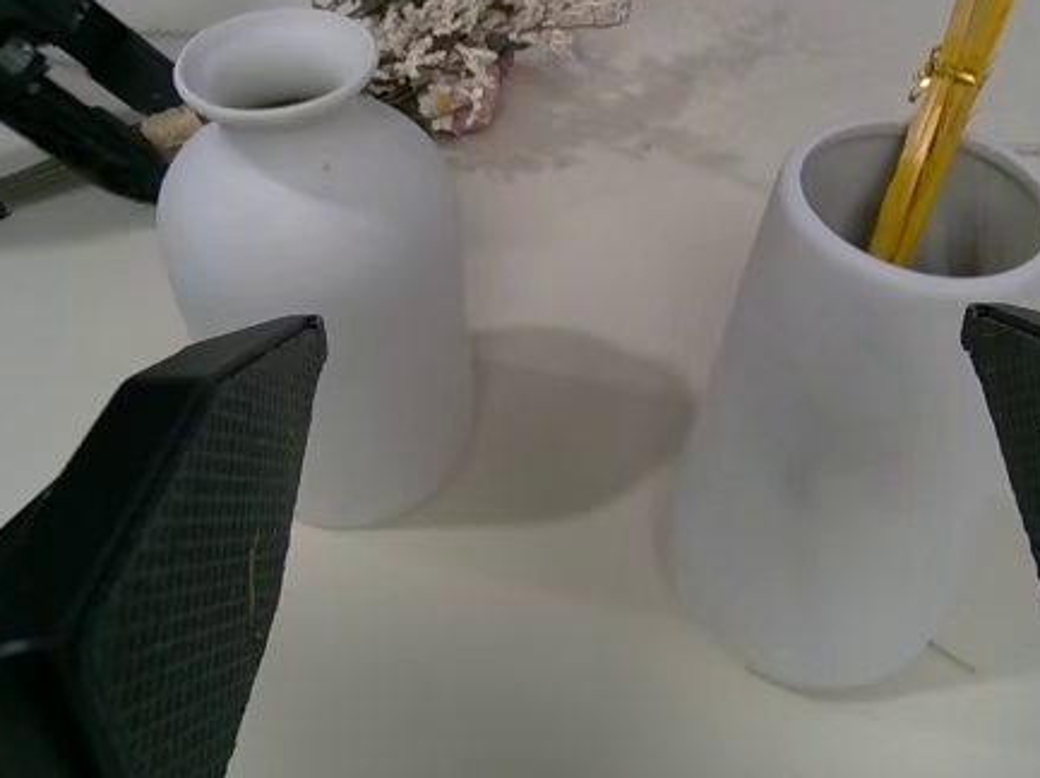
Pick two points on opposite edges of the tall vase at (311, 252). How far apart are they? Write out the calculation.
Actual size ≈ 14.3 cm
Edge pixels: (285, 9), (342, 525)
Size in the image = sqrt((342 - 285)^2 + (525 - 9)^2) = 519 px
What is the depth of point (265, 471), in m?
0.084
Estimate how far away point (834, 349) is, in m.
0.189
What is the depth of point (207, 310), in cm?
22.8
